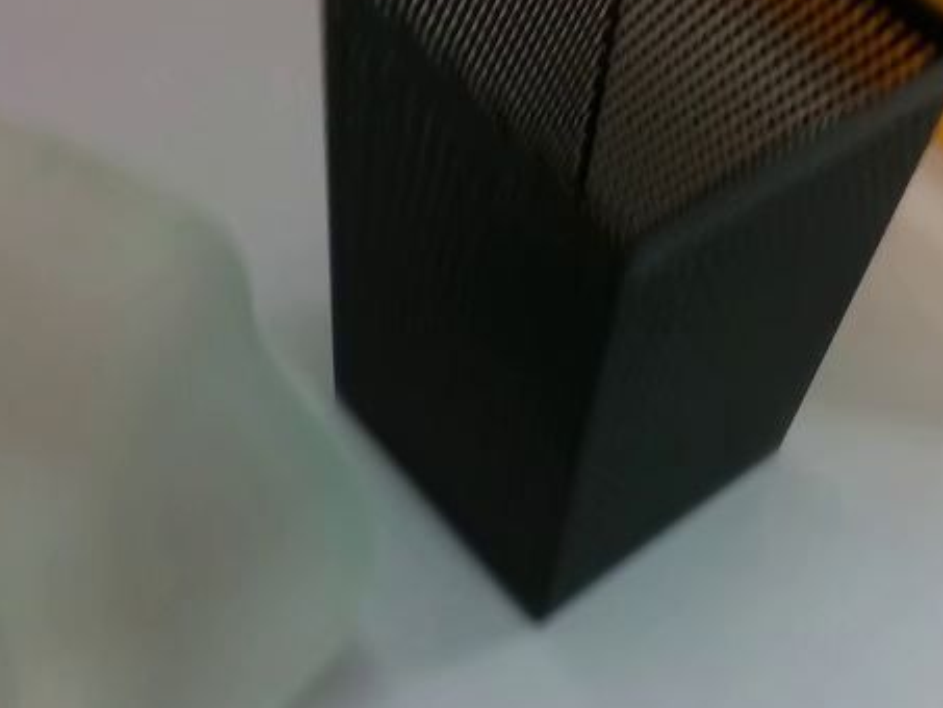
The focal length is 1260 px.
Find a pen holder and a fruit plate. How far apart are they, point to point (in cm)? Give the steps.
Pen holder: at (617, 290), depth ≈ 17.6 cm
Fruit plate: at (73, 454), depth ≈ 26.1 cm
Difference across the image ≈ 10.5 cm
Depth difference = 26.1 - 17.6 = 8.5 cm
Straight-line distance = sqrt(difference across the image^2 + depth difference^2) = sqrt(10.5^2 + 8.5^2) = 13.5 cm
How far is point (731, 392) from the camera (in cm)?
23.2
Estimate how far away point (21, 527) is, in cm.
25.7
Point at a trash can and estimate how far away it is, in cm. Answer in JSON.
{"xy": [523, 330], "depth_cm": 20.2}
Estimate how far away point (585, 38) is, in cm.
24.9
